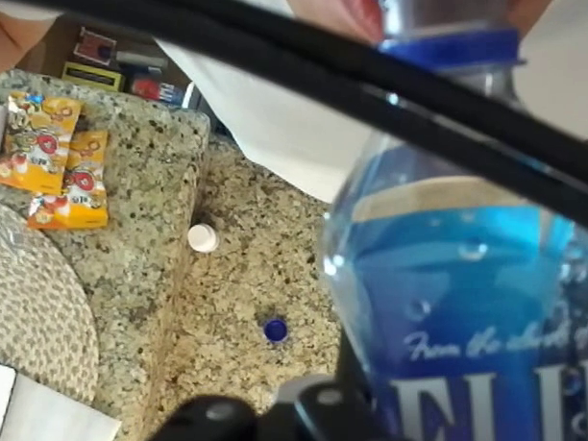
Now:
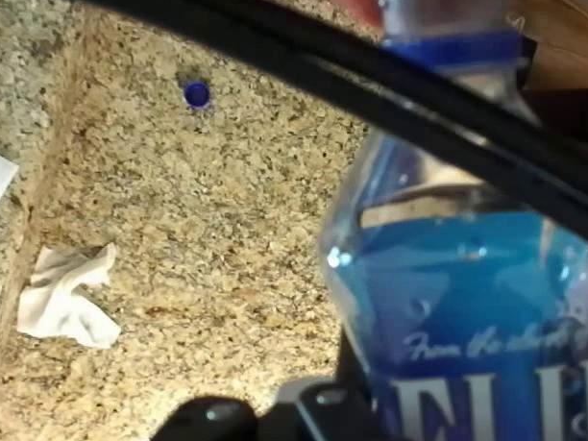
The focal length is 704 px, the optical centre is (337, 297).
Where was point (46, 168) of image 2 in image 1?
[145, 419]
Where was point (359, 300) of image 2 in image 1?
moved
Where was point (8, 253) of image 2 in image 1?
out of view
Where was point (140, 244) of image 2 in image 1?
out of view
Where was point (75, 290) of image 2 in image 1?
out of view
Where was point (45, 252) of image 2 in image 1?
out of view
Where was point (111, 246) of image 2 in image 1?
out of view
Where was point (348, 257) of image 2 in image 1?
moved
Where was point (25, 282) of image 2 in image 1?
out of view
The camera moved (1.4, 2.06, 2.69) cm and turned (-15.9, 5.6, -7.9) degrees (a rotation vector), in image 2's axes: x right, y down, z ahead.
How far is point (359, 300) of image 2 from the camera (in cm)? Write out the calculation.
Match in image 1: it moved, so can't triangulate
Estimated depth ≈ 13.3 cm
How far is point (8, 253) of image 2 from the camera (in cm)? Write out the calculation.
Match in image 1: out of view, so can't triangulate
Estimated depth ≈ 76.3 cm
